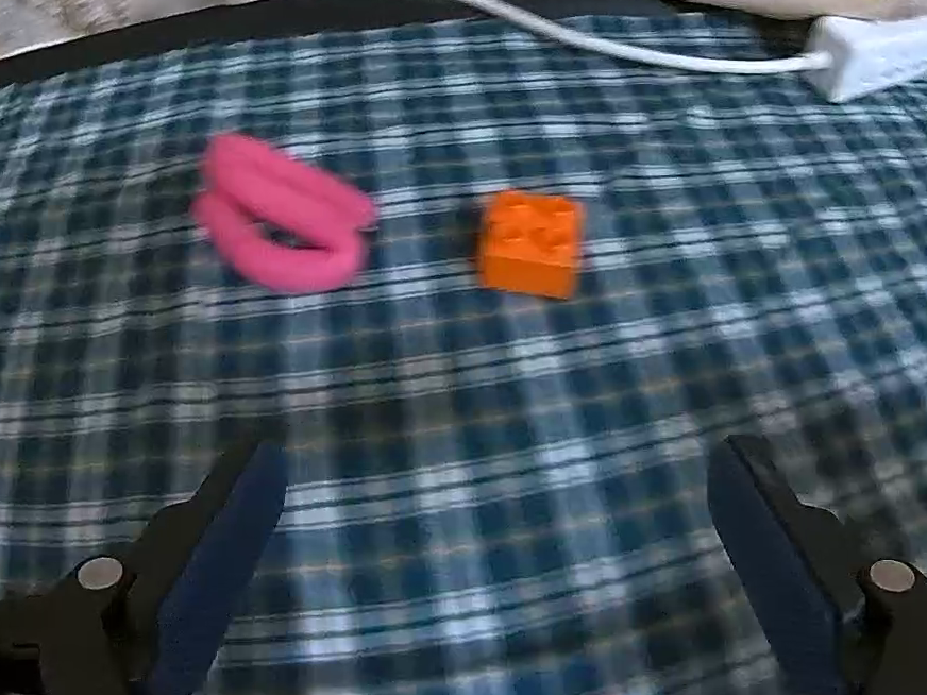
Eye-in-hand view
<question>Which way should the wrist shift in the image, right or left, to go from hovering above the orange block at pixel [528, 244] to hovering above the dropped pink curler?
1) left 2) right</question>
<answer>1</answer>
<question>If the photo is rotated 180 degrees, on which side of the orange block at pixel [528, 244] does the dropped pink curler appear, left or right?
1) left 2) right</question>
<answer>2</answer>
